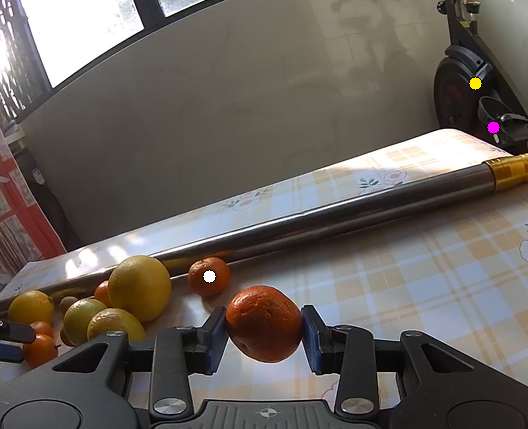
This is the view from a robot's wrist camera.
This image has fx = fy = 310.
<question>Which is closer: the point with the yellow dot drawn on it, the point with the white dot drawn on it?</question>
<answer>the point with the white dot drawn on it</answer>
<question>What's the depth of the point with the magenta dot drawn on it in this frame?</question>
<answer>about 529 millimetres</answer>
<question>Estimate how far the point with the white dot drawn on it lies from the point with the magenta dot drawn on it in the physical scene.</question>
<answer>about 645 millimetres</answer>
